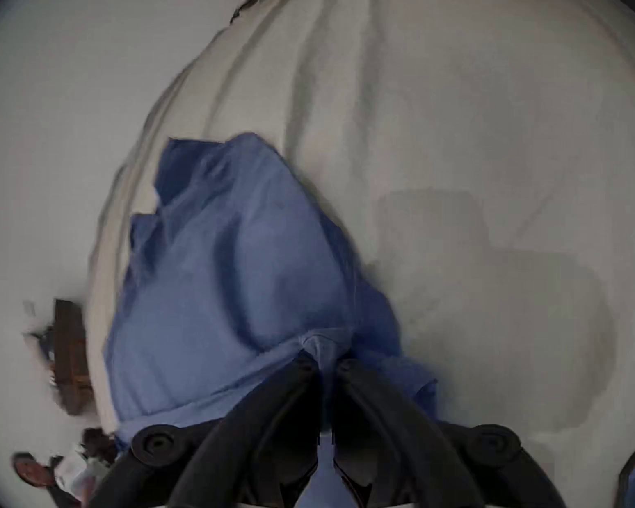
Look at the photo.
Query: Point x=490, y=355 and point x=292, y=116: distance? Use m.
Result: About 0.23 m.
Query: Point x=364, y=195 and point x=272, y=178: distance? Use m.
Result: About 0.07 m.
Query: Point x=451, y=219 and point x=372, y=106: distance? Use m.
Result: About 0.10 m.
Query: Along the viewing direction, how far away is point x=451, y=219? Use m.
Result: About 0.11 m.
